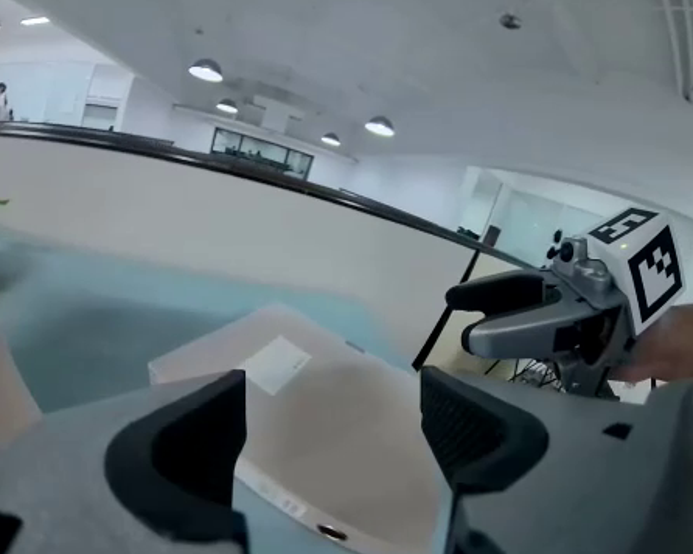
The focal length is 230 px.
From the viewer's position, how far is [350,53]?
3082mm

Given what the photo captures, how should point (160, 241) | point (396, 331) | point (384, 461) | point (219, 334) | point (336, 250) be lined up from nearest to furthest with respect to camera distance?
point (384, 461) < point (219, 334) < point (160, 241) < point (336, 250) < point (396, 331)

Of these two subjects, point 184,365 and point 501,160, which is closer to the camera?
point 184,365

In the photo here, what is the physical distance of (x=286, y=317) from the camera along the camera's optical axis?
381mm

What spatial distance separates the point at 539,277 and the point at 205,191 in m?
0.574

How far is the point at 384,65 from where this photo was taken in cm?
322.2

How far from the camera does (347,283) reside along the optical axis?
674 millimetres

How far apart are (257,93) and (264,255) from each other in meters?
6.681

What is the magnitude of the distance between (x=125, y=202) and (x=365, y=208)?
22.80 inches

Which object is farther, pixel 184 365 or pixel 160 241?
pixel 160 241

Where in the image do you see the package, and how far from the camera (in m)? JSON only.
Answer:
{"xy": [319, 435], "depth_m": 0.216}

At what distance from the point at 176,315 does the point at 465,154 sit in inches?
167.01

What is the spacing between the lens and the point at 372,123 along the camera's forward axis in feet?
11.832

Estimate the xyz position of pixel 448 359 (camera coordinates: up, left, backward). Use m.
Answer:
(-0.418, -0.511, -1.117)

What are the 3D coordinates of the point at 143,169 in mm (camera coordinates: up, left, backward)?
(217, 422, -355)

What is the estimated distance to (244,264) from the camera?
54.1 cm

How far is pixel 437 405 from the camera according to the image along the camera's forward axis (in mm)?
77

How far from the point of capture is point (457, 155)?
11.288 feet
